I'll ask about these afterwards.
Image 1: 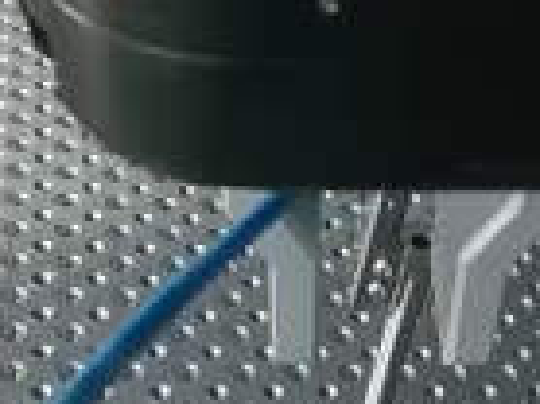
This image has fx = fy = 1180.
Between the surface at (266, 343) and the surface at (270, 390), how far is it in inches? ~0.9 inches.
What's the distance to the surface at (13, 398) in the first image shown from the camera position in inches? ~15.4 inches.
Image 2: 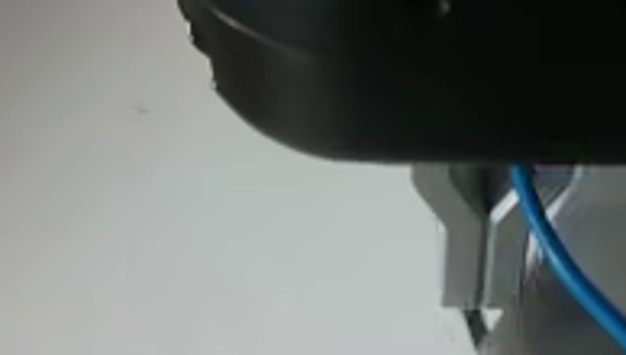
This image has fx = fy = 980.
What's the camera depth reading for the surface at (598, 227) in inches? ~6.3 inches.
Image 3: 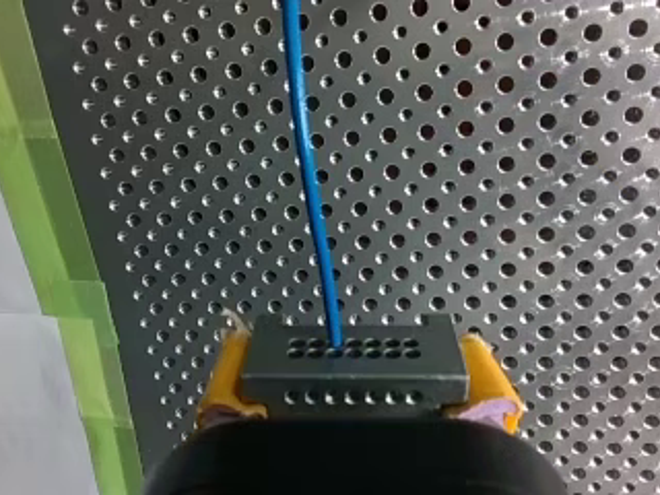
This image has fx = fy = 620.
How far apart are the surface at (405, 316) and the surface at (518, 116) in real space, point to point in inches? ~5.2 inches.
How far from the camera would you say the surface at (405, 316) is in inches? ~14.6 inches.
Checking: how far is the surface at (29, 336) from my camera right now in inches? ~17.1 inches.
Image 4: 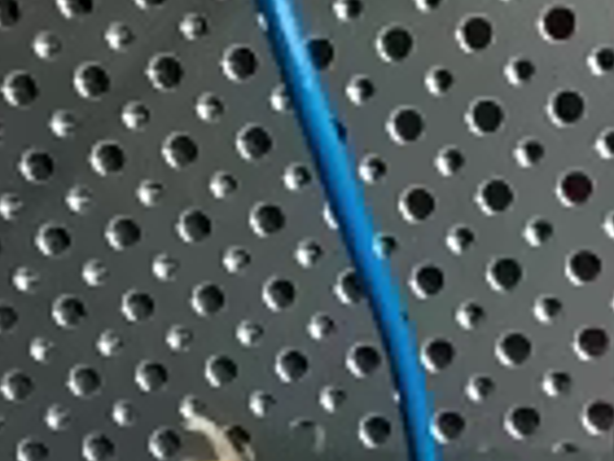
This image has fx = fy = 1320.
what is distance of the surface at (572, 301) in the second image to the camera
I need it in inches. ~6.0 inches.
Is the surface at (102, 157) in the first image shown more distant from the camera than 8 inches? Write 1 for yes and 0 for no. 1
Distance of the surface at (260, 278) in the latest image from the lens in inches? ~13.7 inches.
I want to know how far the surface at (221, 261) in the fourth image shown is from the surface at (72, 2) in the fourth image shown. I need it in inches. ~3.0 inches.
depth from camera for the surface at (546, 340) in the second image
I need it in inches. ~5.9 inches.
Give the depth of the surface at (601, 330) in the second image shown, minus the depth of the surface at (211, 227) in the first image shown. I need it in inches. -13.3 inches.
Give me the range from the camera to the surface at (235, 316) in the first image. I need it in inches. ~17.4 inches.
